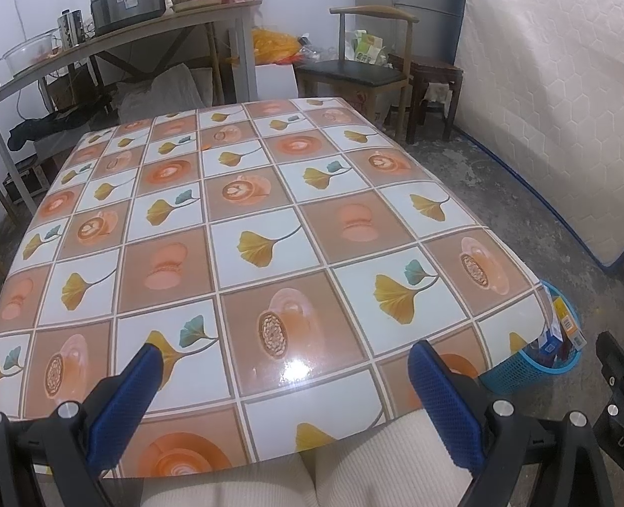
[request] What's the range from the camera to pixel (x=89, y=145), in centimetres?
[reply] I'd say 51.7 centimetres.
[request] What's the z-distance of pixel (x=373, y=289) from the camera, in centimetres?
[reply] 26.0 centimetres, roughly.
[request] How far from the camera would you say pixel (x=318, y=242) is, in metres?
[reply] Around 0.300 metres.
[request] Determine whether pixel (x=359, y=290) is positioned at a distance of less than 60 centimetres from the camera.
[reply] Yes.
